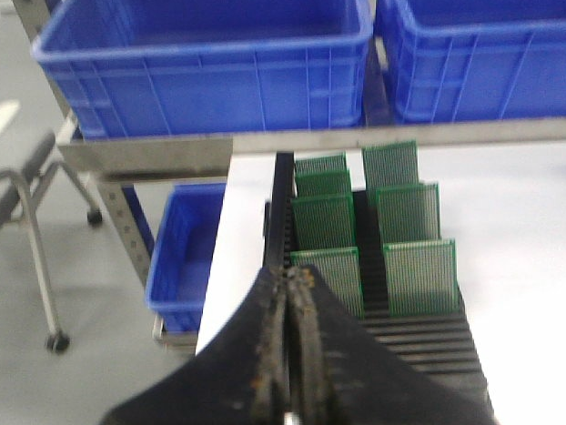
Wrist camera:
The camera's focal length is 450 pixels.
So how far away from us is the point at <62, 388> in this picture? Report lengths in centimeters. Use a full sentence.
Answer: The range from the camera to the point at <62, 388> is 123.5 centimeters.
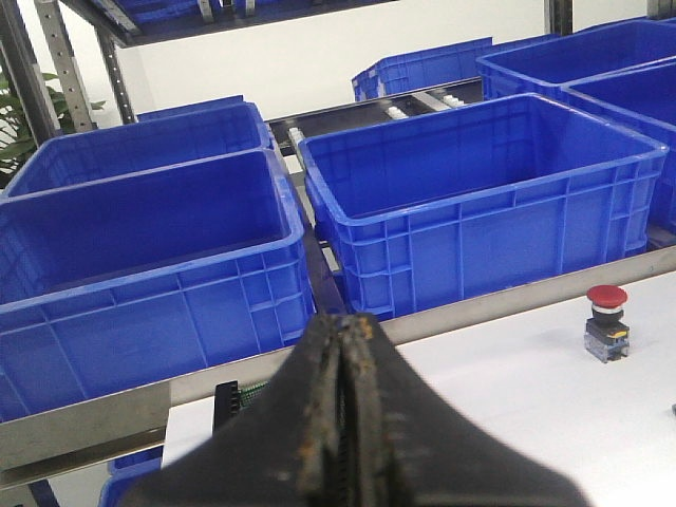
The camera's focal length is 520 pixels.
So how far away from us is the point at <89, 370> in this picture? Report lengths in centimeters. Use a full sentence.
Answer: The range from the camera to the point at <89, 370> is 59.0 centimeters.
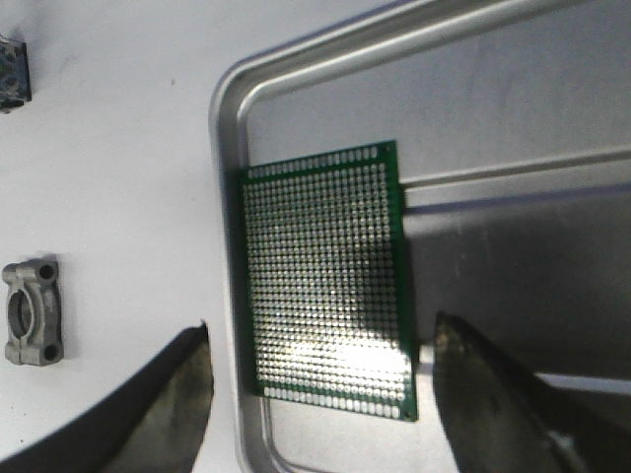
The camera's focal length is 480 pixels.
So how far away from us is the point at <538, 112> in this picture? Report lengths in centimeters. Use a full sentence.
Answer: The range from the camera to the point at <538, 112> is 11.7 centimeters.
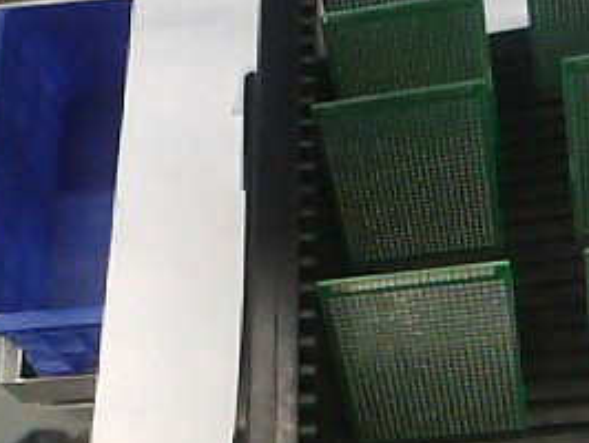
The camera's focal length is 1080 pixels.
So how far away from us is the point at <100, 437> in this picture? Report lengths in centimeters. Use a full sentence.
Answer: The range from the camera to the point at <100, 437> is 41.1 centimeters.
